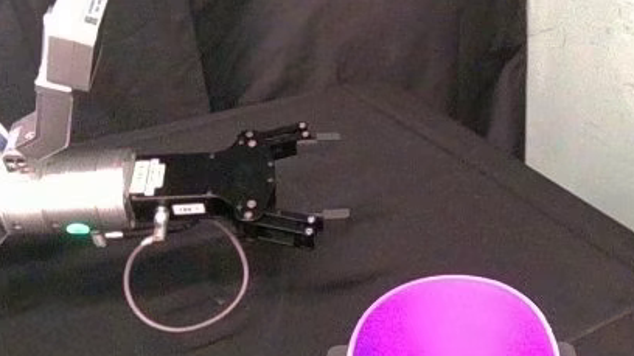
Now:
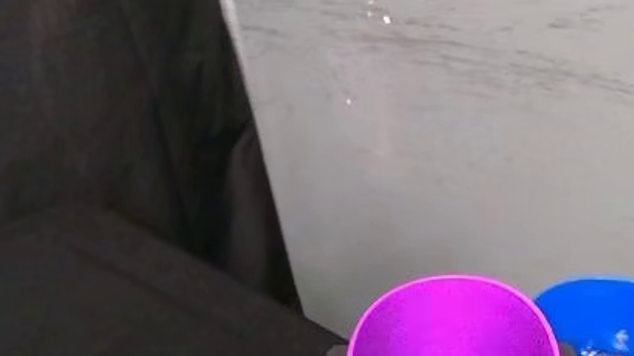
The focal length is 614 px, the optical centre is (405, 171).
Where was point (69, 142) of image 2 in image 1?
[389, 32]
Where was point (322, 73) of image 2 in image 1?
[607, 8]
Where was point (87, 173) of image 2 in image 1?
[395, 60]
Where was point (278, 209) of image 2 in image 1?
[528, 130]
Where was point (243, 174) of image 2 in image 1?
[507, 91]
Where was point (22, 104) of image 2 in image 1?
out of view
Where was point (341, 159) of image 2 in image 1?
[604, 90]
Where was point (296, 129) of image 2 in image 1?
[566, 58]
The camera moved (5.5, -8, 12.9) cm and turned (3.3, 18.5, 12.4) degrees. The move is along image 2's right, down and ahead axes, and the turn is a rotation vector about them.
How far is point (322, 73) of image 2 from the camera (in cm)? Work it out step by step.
Same point in image 1: (607, 8)
Lens distortion: small
Corrected for the turn = (607, 8) rotated by (-3.3, -18.5, -12.4) degrees = (369, 35)
Disparity in x = 369 - 322 = 47 px
Pixels from centre = 369 - 405 = -36 px
Depth = (focal length * move right - pixels from centre * move ahead) / disparity = (614 * 5.5 - (-36) * 12.9) / 47 = (3377 - (-464.4)) / 47 = 3841.4 / 47 = 81.7 cm
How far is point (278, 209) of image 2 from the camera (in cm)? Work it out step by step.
Same point in image 1: (528, 130)
Lens distortion: small
Corrected for the turn = (528, 130) rotated by (-3.3, -18.5, -12.4) degrees = (321, 162)
Disparity in y = 162 - 209 = -47 px
Pixels from centre = 162 - 171 = -9 px
Depth = (focal length * move down - pixels from centre * move ahead) / disparity = (614 * (-8) - (-9) * 12.9) / (-47) = (-4912 - (-116.1)) / (-47) = -4795.9 / (-47) = 102.0 cm
